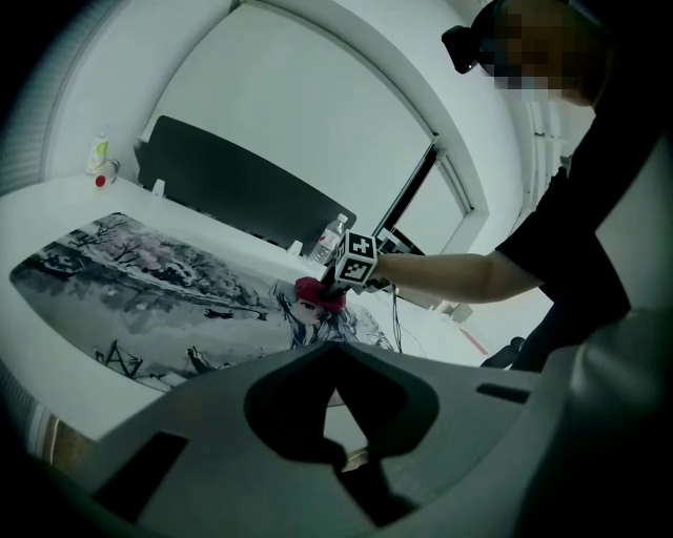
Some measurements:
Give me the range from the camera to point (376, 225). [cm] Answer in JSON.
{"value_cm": 91.7}
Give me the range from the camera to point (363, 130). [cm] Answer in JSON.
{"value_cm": 61.8}
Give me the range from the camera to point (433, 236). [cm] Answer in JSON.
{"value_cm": 121.8}
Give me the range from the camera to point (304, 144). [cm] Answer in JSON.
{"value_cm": 58.2}
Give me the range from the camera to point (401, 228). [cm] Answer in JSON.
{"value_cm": 105.3}
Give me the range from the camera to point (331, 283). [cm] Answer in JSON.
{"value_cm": 43.3}
